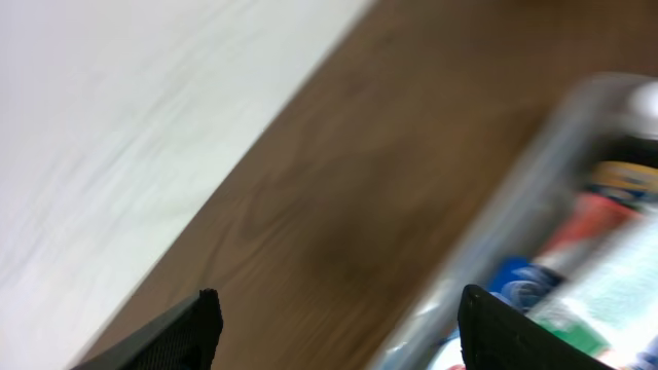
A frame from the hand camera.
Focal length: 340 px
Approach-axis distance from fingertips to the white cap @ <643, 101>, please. 14.1 cm.
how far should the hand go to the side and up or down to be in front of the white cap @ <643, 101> 19.7 cm to the right, 2.8 cm up.
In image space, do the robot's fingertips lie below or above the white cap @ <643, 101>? Below.
